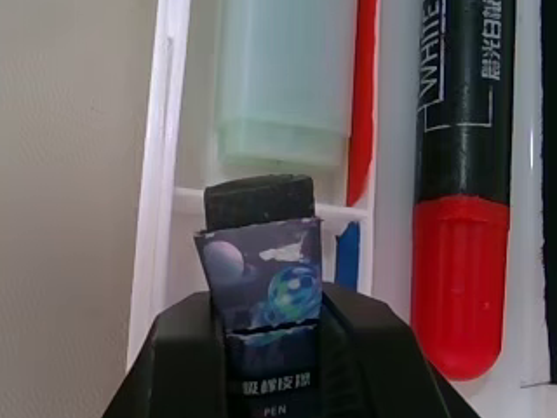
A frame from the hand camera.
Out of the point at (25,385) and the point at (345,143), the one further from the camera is the point at (345,143).
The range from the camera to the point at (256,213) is 9.5 cm.
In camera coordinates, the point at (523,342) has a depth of 14.7 cm.
